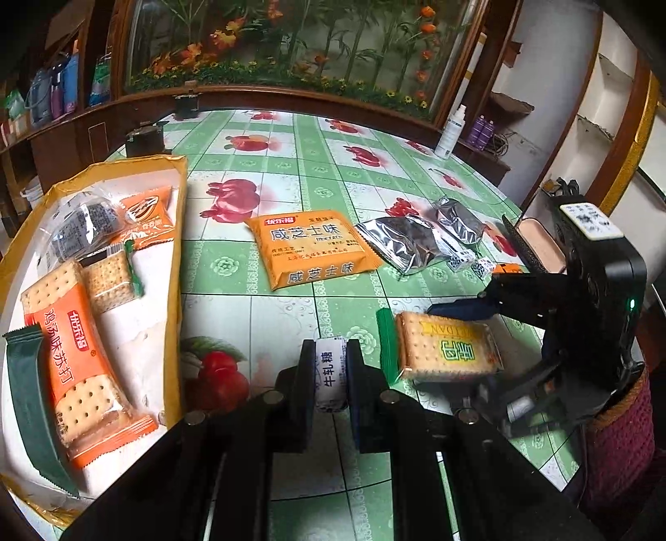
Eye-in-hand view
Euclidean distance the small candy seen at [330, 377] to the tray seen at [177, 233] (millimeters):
124
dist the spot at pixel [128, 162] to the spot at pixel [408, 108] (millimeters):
1459
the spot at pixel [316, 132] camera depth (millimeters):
475
